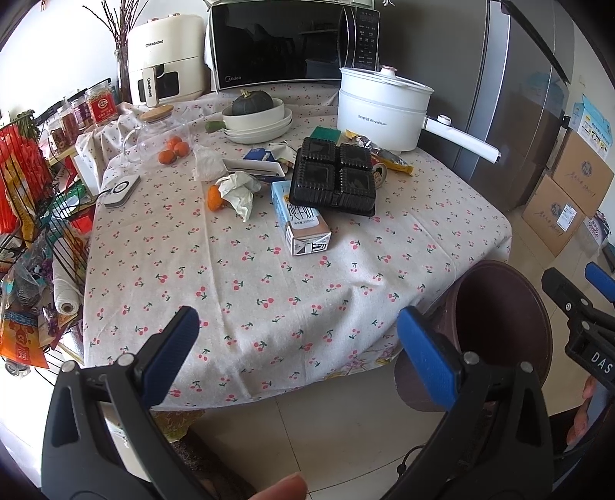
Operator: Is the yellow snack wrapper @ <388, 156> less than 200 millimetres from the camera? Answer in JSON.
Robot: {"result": false}
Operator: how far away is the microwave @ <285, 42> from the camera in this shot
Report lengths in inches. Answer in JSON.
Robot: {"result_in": 17.1}
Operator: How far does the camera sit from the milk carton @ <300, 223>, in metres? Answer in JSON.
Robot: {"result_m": 0.284}
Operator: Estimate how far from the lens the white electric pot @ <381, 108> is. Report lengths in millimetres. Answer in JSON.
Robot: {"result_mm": 415}
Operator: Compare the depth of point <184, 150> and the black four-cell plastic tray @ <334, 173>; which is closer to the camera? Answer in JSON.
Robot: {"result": "black four-cell plastic tray @ <334, 173>"}
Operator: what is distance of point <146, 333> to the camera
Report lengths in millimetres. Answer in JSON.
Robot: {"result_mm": 215}
